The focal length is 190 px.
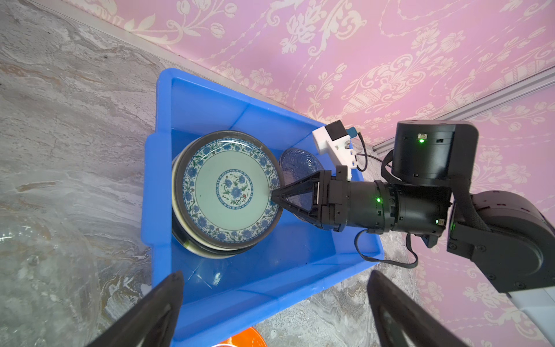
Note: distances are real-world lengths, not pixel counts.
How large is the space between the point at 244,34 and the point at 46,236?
13.97 inches

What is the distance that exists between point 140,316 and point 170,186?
115 mm

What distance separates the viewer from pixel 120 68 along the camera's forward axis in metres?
0.269

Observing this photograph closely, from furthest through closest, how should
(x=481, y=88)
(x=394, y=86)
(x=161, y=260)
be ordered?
1. (x=481, y=88)
2. (x=394, y=86)
3. (x=161, y=260)

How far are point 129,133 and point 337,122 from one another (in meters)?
0.280

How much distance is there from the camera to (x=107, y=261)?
0.199 m

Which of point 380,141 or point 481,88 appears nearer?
point 481,88

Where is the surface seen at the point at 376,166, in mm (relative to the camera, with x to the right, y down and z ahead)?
(372, -14, 718)

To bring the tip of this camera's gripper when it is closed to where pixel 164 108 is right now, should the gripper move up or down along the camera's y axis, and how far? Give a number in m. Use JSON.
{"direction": "up", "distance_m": 0.106}

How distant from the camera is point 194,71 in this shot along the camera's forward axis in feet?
1.169

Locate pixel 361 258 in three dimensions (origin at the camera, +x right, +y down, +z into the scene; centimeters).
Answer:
(14.6, 14.0, 32.9)

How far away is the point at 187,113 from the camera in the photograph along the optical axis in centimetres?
25.7

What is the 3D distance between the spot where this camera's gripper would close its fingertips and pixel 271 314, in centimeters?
12.3

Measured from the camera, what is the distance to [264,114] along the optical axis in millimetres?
293

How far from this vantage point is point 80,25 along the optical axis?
0.839 ft

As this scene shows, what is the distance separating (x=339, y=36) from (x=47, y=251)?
478mm

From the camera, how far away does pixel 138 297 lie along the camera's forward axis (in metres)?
0.204

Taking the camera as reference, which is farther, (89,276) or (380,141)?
(380,141)

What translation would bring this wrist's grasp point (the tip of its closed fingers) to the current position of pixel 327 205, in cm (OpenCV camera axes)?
(6.3, -1.1, 14.3)

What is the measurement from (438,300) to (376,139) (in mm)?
528

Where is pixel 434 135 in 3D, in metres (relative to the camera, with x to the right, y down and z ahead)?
(0.155, -0.032, 0.189)

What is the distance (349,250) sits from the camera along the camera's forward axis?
1.262 ft

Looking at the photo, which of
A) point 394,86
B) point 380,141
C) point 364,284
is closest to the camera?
point 364,284

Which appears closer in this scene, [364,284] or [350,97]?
[364,284]

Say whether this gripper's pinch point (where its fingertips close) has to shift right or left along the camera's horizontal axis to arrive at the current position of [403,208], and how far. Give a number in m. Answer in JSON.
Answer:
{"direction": "right", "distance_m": 0.144}

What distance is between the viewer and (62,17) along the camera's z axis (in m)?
0.246

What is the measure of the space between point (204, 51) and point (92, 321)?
37.9 centimetres
